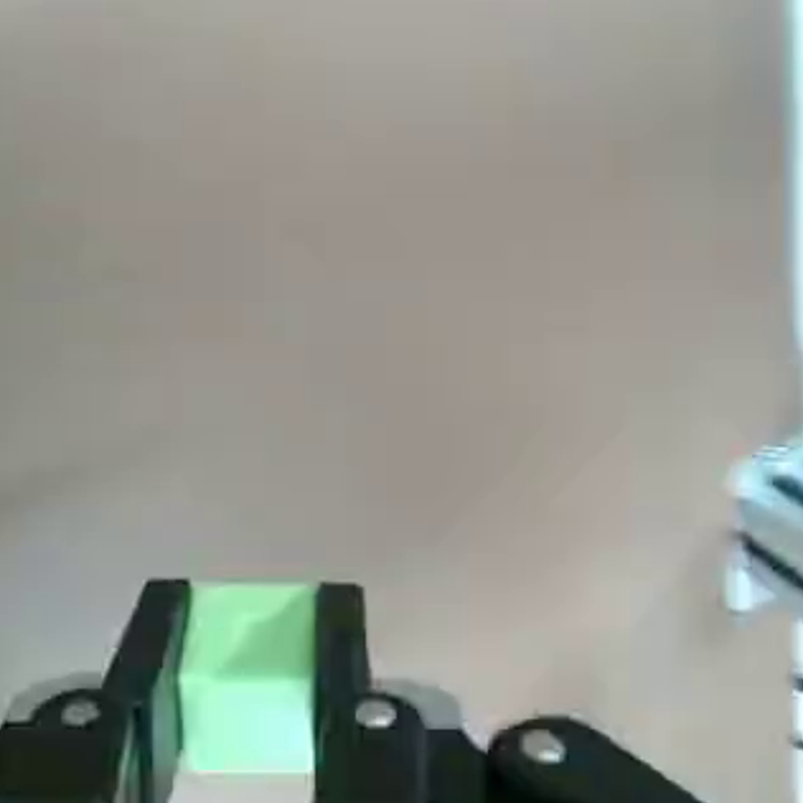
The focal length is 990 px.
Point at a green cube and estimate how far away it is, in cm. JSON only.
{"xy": [245, 679], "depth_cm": 13.0}
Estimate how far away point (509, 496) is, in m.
0.36
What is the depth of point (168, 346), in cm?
28.8
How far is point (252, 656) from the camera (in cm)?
13.4
